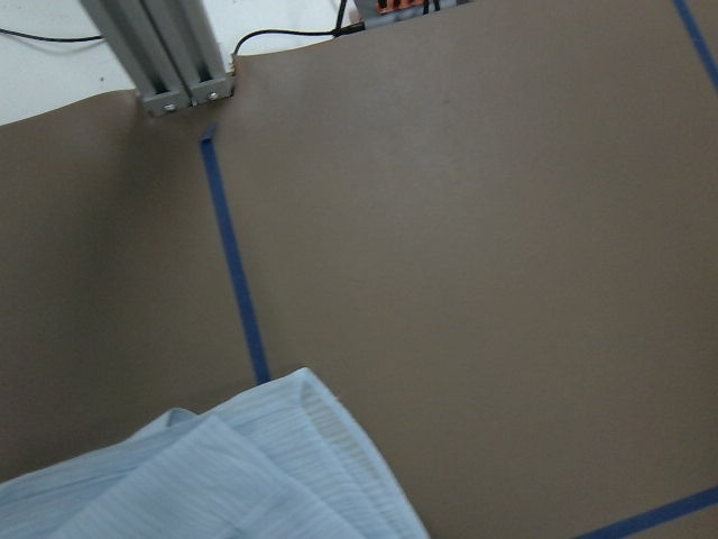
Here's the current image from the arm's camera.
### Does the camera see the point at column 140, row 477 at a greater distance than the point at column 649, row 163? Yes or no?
no

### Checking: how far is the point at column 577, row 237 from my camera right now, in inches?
about 14.9 inches

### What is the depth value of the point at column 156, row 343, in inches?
about 14.0 inches

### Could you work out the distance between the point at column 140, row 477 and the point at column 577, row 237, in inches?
about 13.4 inches

